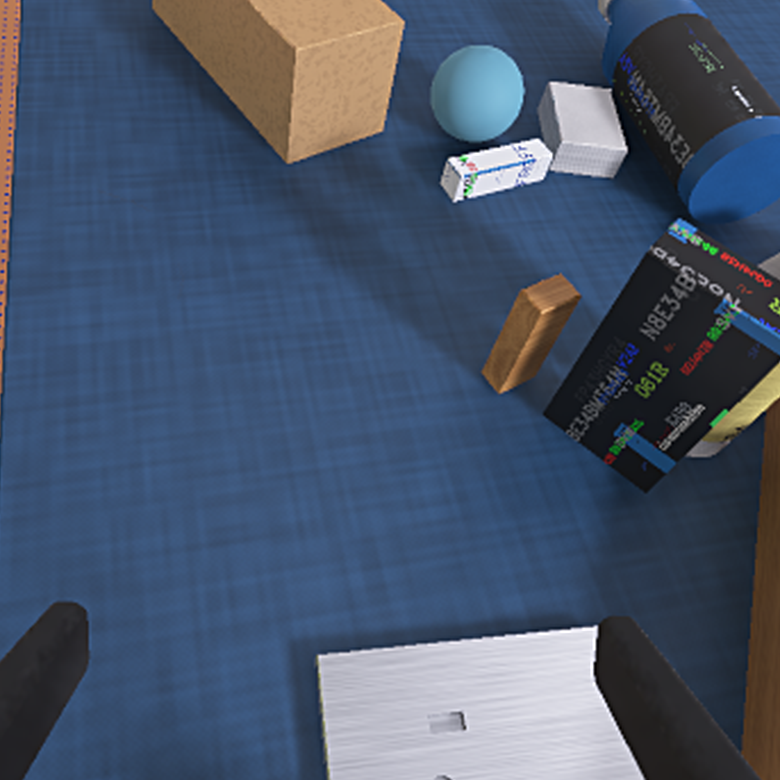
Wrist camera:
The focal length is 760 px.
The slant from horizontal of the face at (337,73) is 90°.
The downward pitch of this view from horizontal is 56°.
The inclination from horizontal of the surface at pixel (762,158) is 90°.
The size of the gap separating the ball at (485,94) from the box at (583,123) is 0.9 inches.
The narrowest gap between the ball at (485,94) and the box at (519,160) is 0.5 inches.
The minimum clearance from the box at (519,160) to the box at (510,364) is 4.4 inches.
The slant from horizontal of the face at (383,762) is 0°.
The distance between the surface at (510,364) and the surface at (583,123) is 8.0 inches.
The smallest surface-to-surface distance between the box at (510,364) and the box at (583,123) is 6.0 inches.
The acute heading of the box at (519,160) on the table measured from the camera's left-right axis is 27°.
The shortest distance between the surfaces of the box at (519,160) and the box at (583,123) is 0.3 inches.
